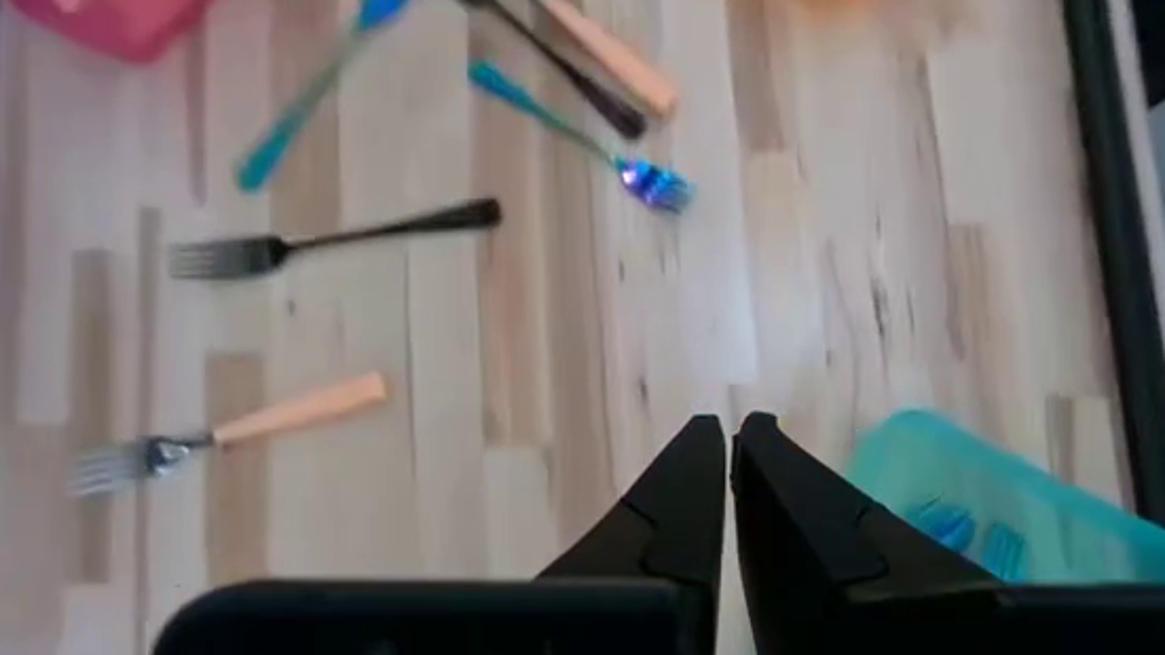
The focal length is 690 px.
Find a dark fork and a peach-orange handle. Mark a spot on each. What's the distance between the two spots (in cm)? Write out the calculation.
Dark fork: pixel (242, 258), depth ~ 43.8 cm
Peach-orange handle: pixel (360, 391), depth ~ 42.2 cm
Gap across the image ~ 11.9 cm
Depth gap = 43.8 - 42.2 = 1.6 cm
Straight-line distance = sqrt(gap across the image**2 + depth gap**2) = sqrt(11.9**2 + 1.6**2) = 12.0 cm
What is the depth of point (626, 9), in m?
0.46
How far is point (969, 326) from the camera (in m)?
0.43
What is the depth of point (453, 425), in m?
0.43
